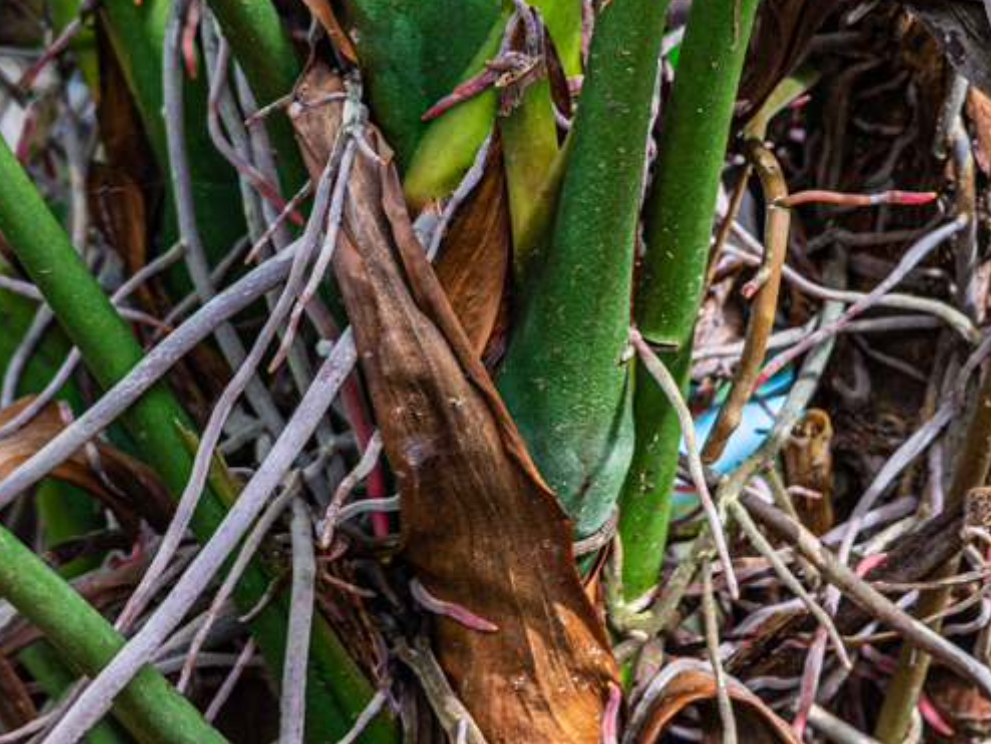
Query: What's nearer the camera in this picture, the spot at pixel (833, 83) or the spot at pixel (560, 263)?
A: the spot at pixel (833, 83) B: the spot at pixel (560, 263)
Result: B
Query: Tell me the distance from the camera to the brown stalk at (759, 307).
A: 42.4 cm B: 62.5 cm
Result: B
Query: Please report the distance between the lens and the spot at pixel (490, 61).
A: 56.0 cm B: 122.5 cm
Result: A
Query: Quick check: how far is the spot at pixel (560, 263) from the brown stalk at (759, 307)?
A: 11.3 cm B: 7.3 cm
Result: B
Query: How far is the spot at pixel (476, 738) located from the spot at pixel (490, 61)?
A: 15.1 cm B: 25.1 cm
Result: A
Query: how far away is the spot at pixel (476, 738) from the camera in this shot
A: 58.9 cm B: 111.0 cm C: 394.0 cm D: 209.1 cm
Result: A
